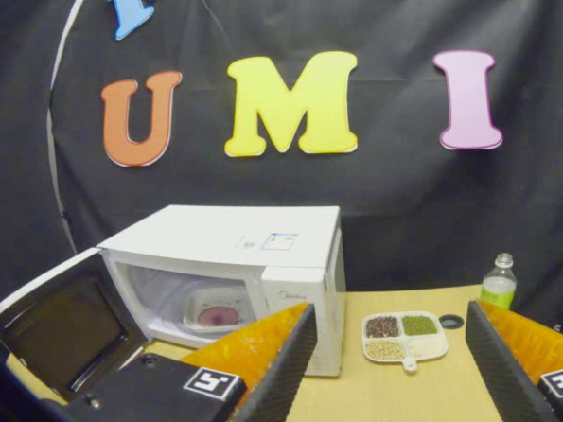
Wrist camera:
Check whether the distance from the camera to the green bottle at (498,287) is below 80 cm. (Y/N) Y
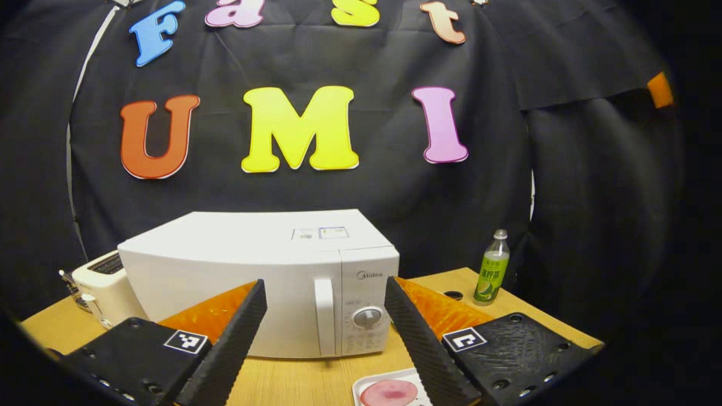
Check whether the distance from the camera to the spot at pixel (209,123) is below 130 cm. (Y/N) Y
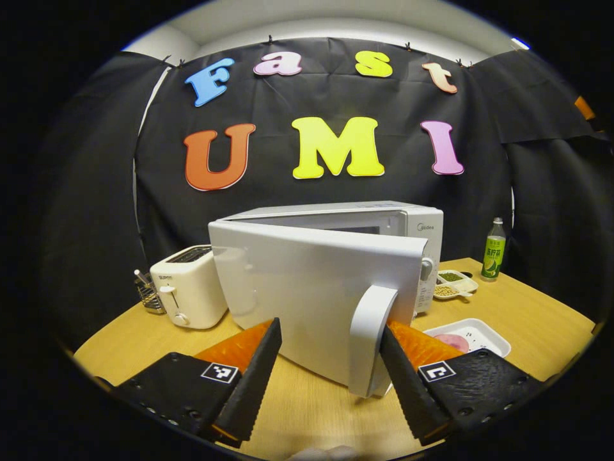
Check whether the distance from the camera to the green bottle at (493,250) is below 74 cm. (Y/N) Y
